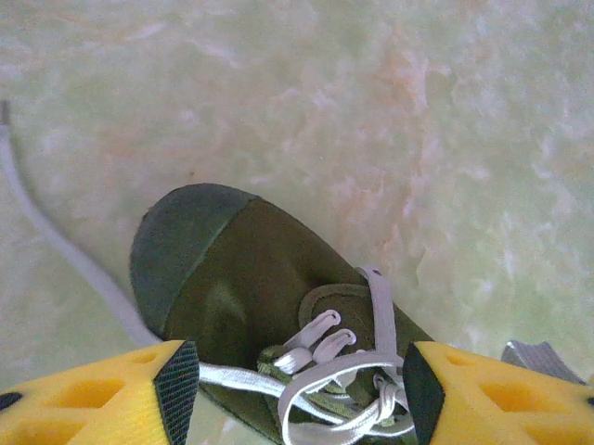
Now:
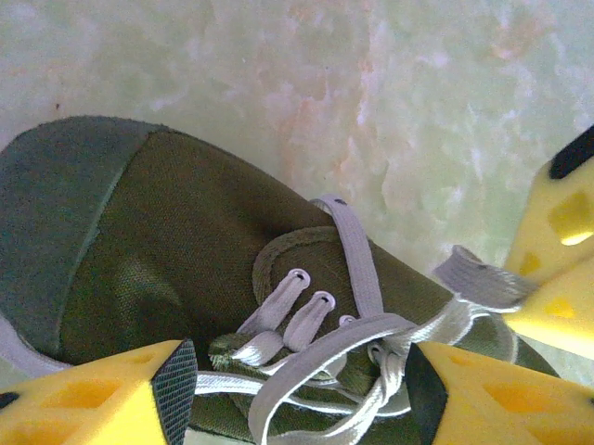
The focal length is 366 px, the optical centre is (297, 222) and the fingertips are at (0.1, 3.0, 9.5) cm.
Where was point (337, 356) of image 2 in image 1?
[347, 370]
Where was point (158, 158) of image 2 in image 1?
[252, 217]
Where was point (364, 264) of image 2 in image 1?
[386, 321]
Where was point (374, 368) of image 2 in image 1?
[375, 391]
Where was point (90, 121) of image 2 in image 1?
[213, 187]
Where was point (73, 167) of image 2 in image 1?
[199, 215]
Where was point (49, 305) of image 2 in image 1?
[165, 301]
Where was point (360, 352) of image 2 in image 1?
[366, 375]
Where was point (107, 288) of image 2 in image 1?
[201, 298]
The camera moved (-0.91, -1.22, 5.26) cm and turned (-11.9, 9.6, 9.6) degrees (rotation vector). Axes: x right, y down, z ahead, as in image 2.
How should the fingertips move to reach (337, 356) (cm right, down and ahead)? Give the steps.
In image 1: (347, 370)
Lens distortion: small
Corrected for the turn = (347, 370) rotated by (11.9, -9.6, -9.6) degrees = (301, 282)
Shift in y = 282 - 356 = -74 px
Pixels from centre = 282 - 222 = 60 px
Depth = (focal length * move down - pixels from centre * move ahead) / shift = (366 * (-1.22) - 60 * 5.26) / (-74) = (-446.52 - 315.6) / (-74) = -762.12 / (-74) = 10.3 cm
Right of the camera = (x - centre x) * depth / focal length = (337 - 297) * 10.3 / 366 = 1.1 cm
Down from the camera = (y - centre y) * depth / focal length = (356 - 222) * 10.3 / 366 = 3.8 cm
Offset = (right, down, depth) - fingertips = (1.1, 3.8, 10.3) - (0.1, 3.0, 9.5) = (1.0, 0.8, 0.8) cm
Is that point where the fingertips would close? maybe
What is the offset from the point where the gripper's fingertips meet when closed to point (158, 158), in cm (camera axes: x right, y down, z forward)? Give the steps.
In image 1: (252, 217)
Lens distortion: small, but the parallax is too slight for a reliable depth
Depth ≈ 12.9 cm
Right of the camera = (x - centre x) * depth / focal length = (158 - 297) * 12.9 / 366 = -4.9 cm
Down from the camera = (y - centre y) * depth / focal length = (158 - 222) * 12.9 / 366 = -2.3 cm
Offset = (right, down, depth) - fingertips = (-4.9, -2.3, 12.9) - (0.1, 3.0, 9.5) = (-5.0, -5.3, 3.4) cm
Is that point where the fingertips would close? no
